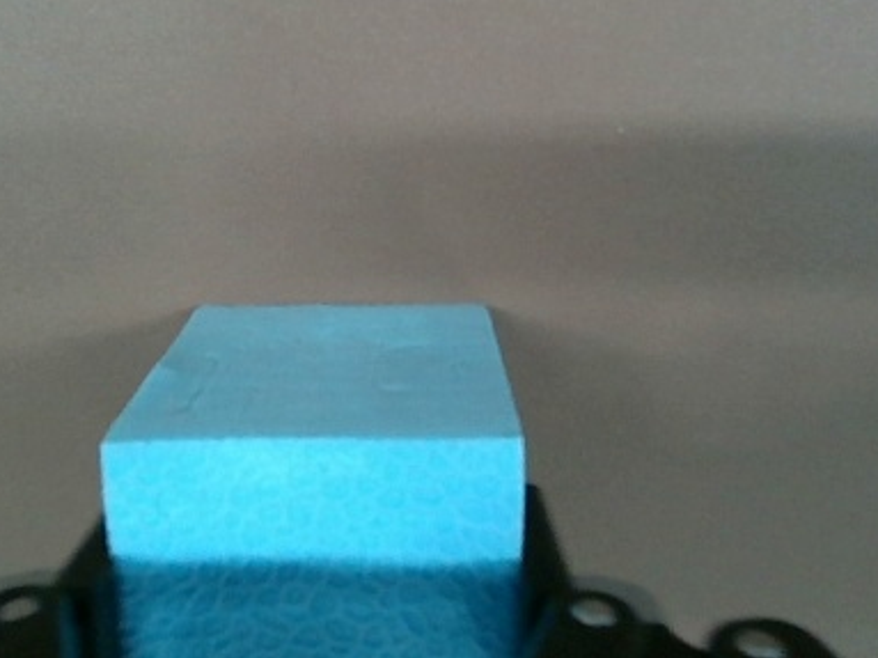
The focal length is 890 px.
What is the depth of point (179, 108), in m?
0.17
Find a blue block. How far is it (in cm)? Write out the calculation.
Position in the image: (315, 473)
Opposite edges: (108, 527), (521, 527)
Size in the image = 521 - 108 = 413 px
Physical size ≈ 6.0 cm
Depth = focal length × physical size / size in the image = 890 × 6.0 / 413 = 12.9 cm
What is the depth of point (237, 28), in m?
0.17
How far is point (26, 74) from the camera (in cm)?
17.1
